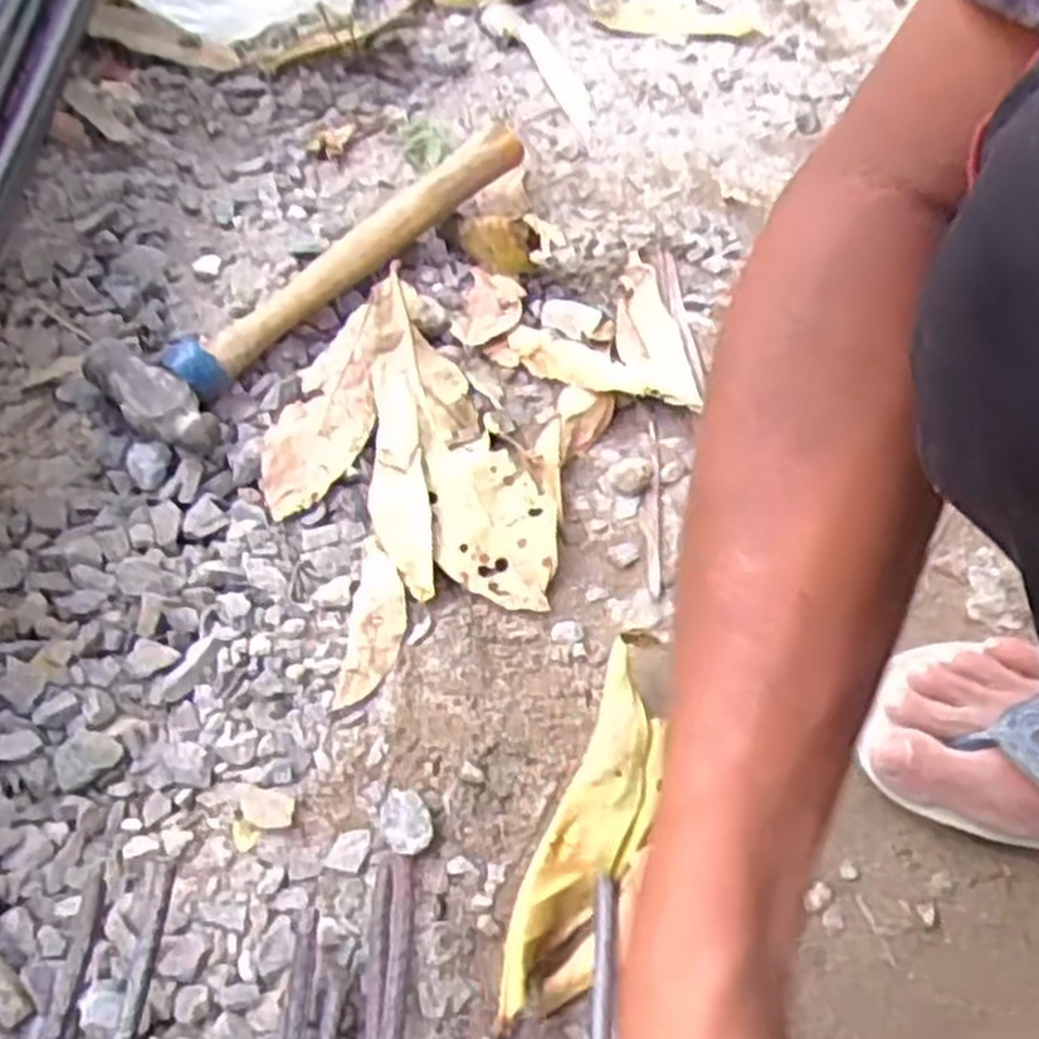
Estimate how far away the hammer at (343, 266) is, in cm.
65.9
